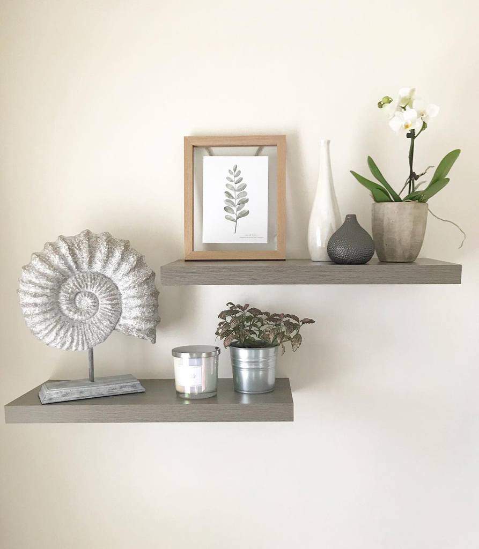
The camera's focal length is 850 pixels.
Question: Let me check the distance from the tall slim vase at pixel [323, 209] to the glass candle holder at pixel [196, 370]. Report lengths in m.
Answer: Roughly 0.42 m.

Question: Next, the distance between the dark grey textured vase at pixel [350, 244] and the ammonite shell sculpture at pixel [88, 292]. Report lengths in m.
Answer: Roughly 0.54 m in a straight line.

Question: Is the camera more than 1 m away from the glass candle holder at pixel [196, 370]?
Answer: Yes.

